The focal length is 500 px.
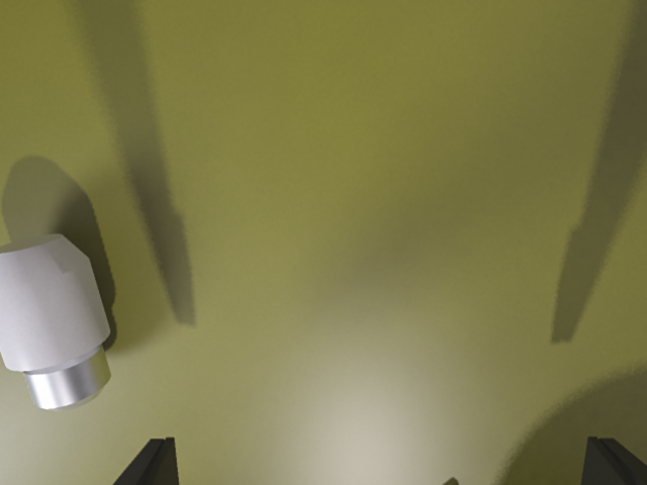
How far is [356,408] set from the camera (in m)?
0.135

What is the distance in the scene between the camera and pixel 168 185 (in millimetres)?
121

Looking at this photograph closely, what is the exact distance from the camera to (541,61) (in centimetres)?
10.9

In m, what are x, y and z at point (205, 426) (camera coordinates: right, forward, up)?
(-0.033, 0.139, -0.051)

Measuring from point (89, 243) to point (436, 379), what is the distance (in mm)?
95

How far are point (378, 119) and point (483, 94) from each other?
0.024 m

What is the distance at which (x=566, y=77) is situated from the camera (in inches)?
4.30

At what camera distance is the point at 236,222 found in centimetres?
12.2

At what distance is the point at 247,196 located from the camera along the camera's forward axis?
12.0 centimetres

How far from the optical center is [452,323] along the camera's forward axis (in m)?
0.126

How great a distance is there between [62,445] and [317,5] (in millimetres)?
136

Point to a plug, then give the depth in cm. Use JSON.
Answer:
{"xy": [48, 319], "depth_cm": 10.8}

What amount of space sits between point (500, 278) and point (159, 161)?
0.087 m

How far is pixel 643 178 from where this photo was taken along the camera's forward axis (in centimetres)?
11.4

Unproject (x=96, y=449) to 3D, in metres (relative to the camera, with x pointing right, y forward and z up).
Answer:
(-0.065, 0.143, -0.059)
